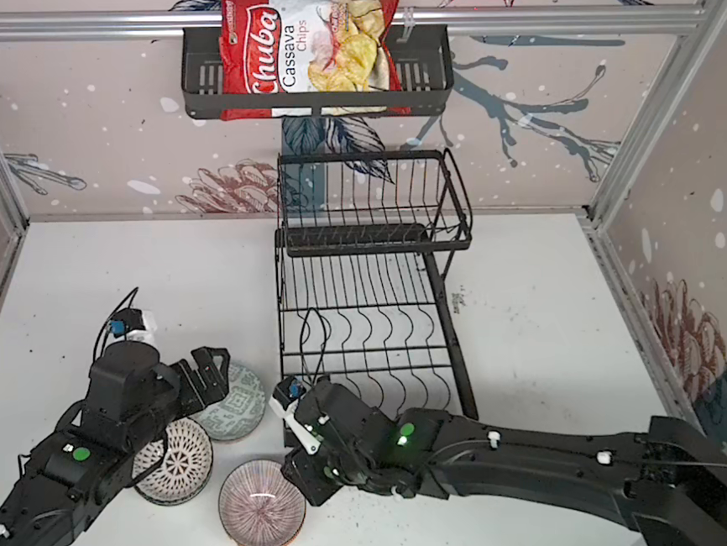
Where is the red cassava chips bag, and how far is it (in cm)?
(270, 44), 88.3 cm
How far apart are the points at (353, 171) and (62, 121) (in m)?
0.557
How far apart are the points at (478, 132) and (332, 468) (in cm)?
72.3
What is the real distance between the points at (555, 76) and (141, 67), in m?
0.706
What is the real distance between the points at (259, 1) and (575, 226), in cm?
77.7
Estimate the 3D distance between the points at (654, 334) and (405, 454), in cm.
74.9
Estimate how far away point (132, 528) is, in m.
0.827
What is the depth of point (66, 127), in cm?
111.0
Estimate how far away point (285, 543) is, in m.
0.779
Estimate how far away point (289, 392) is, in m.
0.753
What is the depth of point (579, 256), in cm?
119.2
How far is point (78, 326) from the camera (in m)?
1.073
